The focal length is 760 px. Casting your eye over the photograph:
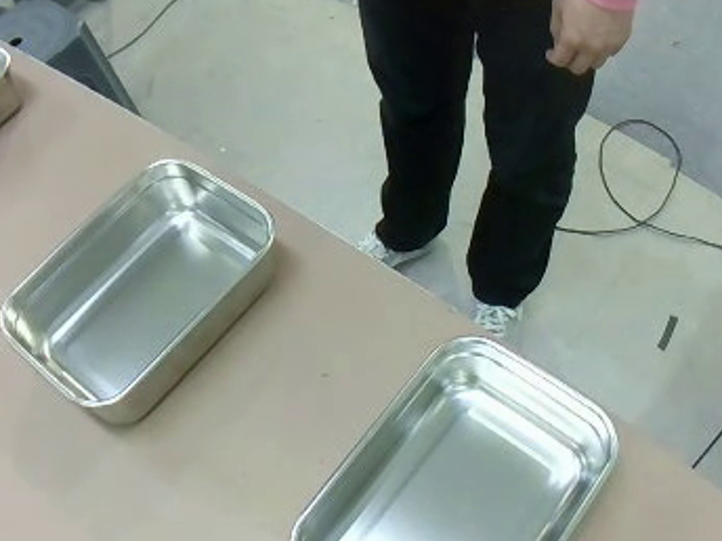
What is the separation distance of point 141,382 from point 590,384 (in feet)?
3.91

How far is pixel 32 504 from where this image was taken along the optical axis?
18.38 inches

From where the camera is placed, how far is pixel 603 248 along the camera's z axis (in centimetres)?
165.7

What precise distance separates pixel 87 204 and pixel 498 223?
33.19 inches

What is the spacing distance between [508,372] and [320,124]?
5.010 feet

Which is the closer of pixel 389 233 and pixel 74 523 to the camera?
pixel 74 523

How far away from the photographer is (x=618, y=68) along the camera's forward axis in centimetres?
198.4

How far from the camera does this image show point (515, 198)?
4.053 ft

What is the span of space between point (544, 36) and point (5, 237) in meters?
0.68

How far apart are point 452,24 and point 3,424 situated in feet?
2.68

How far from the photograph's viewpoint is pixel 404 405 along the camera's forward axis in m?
0.45

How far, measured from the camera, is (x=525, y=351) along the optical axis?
60.02 inches

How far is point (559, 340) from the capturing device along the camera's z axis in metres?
1.53

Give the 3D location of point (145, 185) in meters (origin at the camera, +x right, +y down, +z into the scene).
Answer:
(-0.161, -0.067, 0.556)

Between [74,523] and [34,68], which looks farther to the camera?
[34,68]

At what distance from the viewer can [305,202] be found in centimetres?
177.5

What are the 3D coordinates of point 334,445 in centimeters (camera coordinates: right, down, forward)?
(-1.7, 11.4, 48.4)

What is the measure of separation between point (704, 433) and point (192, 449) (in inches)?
48.99

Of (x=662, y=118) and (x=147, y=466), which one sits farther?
(x=662, y=118)

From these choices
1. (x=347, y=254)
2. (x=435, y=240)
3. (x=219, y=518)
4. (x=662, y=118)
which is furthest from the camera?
(x=662, y=118)

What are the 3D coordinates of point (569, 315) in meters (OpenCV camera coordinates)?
(0.444, 0.089, 1.565)

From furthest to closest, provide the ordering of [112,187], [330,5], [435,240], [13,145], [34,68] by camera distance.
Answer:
[330,5] → [435,240] → [34,68] → [13,145] → [112,187]

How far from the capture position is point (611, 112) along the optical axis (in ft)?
6.20
